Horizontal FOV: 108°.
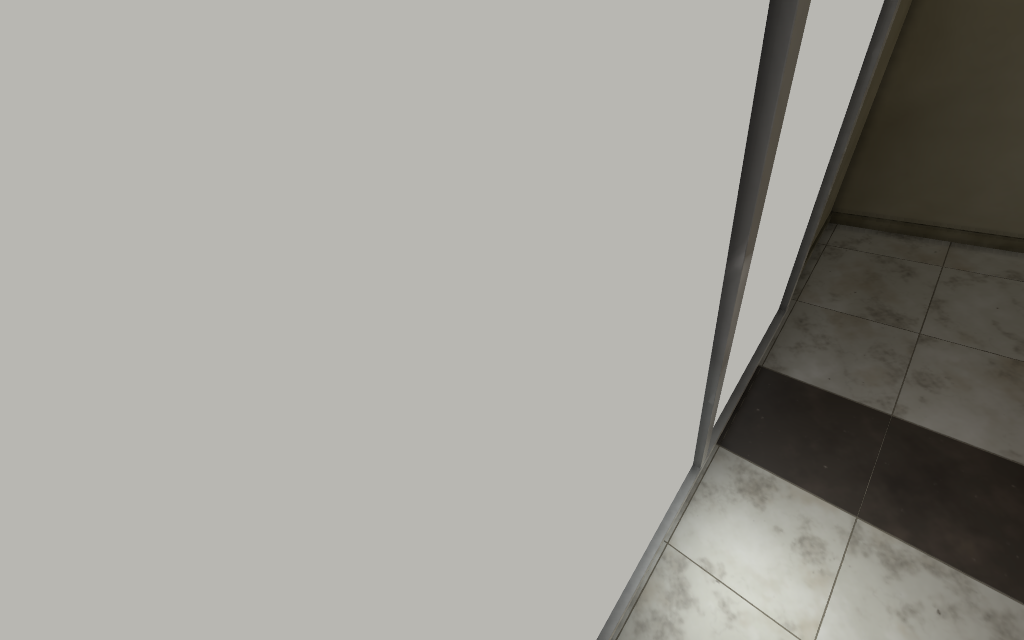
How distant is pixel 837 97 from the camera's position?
0.913m

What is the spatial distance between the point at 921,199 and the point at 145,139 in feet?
8.972

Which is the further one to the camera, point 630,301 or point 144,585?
point 630,301

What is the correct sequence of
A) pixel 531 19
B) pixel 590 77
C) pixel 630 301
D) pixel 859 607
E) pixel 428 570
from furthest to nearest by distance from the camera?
pixel 859 607, pixel 630 301, pixel 428 570, pixel 590 77, pixel 531 19

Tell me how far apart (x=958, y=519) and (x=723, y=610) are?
812 millimetres

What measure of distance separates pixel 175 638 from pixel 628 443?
1.899 feet

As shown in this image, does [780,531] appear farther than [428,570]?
Yes

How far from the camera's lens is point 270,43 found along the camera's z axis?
0.122 m

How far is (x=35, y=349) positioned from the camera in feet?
0.355

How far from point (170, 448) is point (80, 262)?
0.242 ft

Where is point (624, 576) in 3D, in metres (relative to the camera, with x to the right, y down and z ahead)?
(0.346, 0.789, 1.147)

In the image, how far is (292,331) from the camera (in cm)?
16.0

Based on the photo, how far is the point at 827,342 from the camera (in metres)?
1.696

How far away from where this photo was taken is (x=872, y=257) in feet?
6.248

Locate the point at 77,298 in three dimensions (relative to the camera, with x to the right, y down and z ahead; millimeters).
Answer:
(-129, -6, 111)

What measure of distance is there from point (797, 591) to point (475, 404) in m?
1.571

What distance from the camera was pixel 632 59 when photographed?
26.5 centimetres

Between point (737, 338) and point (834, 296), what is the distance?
116.8 cm

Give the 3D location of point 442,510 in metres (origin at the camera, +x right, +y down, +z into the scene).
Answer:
(-0.054, 0.149, 0.291)

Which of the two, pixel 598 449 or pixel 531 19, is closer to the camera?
pixel 531 19

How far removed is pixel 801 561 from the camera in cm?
125.6

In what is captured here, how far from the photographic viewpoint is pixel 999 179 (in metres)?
1.589

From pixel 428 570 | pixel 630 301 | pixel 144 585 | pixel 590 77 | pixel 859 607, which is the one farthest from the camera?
pixel 859 607
